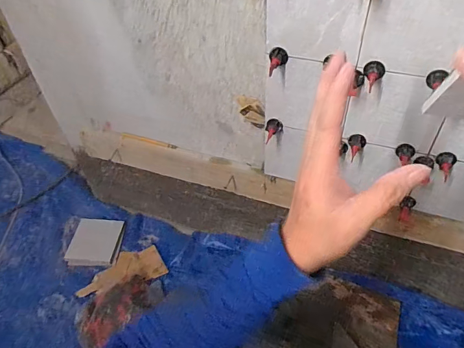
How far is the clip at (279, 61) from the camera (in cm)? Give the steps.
Edges: (271, 49), (271, 75)
Physical size ≈ 4.3 cm
Size in pixels = 75 − 49 = 26 px
Focal length ≈ 370 px
Depth = focal length × physical size / size in pixels = 370 × 4.3 / 26 = 61.2 cm
